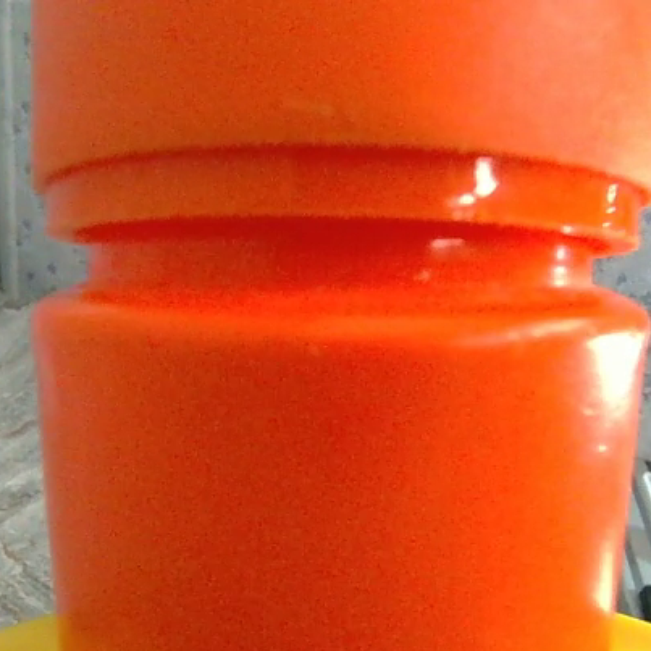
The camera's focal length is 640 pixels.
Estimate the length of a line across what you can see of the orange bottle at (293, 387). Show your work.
Physical size ≈ 5.0 cm
Opposite edges: (41, 387), (638, 387)
Apparent size = 638 - 41 = 597 px
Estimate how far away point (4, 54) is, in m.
0.630
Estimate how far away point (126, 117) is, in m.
0.045
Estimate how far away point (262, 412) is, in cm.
4.5
